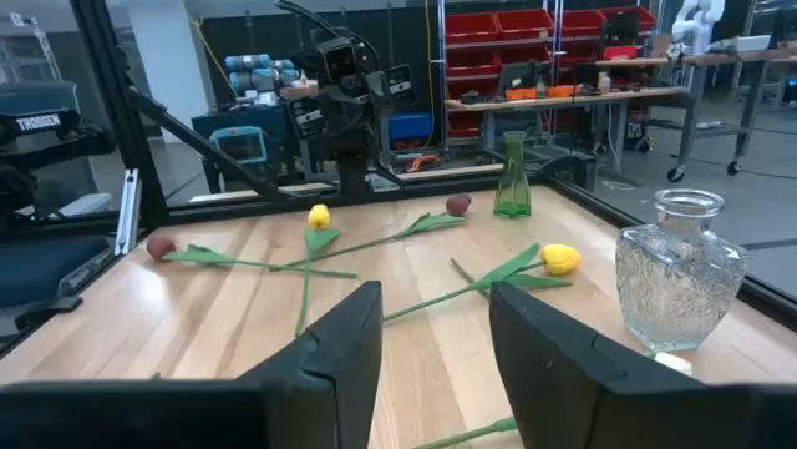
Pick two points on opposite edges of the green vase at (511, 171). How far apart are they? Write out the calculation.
Physical size: about 13.2 cm
Opposite edges: (511, 131), (511, 217)
Size in the image = 217 - 131 = 86 px
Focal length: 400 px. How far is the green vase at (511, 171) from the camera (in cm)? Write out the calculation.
Depth = focal length * physical size / size in the image = 400 * 13.2 / 86 = 61.4 cm
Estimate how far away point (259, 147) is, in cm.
270.4
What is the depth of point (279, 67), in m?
3.114
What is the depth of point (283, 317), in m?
0.423
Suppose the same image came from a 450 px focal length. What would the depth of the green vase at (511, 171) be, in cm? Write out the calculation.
Depth = focal length * physical size / size in the image = 450 * 13.2 / 86 = 69.1 cm
